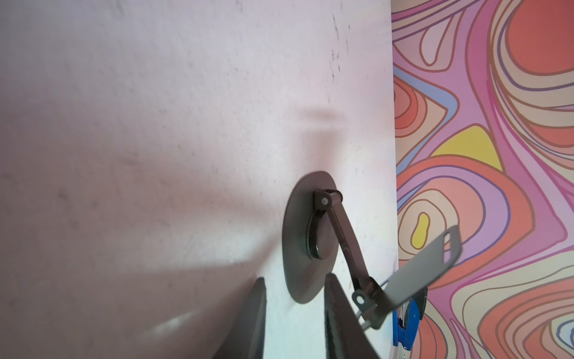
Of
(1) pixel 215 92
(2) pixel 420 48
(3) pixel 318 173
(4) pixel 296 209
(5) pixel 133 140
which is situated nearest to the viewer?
(5) pixel 133 140

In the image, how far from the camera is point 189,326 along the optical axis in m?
0.070

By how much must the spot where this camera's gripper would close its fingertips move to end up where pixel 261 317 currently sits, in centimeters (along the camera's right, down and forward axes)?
(-1.0, -0.1, -2.1)

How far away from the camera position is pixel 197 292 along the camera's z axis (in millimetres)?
72

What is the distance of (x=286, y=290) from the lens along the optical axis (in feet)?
0.383

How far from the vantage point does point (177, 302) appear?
0.067m

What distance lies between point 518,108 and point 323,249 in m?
0.477

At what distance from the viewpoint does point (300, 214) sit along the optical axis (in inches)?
5.00

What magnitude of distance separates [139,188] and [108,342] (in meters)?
0.038

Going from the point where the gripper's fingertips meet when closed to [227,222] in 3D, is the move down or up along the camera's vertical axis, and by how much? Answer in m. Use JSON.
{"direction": "up", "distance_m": 0.033}

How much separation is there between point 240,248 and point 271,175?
0.037 metres

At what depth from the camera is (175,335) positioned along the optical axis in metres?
0.066

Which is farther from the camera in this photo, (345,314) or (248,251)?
(248,251)

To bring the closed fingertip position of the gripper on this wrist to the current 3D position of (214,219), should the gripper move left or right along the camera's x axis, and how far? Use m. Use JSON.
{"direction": "left", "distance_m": 0.029}

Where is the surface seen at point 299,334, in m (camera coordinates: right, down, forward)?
(0.007, 0.094, 0.127)

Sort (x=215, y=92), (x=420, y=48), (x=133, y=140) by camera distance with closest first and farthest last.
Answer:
1. (x=133, y=140)
2. (x=215, y=92)
3. (x=420, y=48)

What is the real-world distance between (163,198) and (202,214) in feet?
0.048

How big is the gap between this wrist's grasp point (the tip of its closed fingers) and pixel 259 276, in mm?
15

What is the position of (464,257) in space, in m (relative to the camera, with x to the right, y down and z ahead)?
(0.400, 0.172, 0.455)

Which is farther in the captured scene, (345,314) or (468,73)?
(468,73)

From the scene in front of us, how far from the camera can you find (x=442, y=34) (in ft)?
1.313

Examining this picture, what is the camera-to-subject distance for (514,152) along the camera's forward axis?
1.230ft

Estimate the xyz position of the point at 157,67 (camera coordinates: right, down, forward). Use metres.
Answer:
(-0.040, -0.031, 0.062)

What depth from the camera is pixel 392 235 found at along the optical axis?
40.6cm

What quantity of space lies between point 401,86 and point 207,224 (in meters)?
0.523

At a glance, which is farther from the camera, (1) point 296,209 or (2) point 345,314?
(1) point 296,209

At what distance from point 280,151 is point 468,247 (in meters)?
0.550
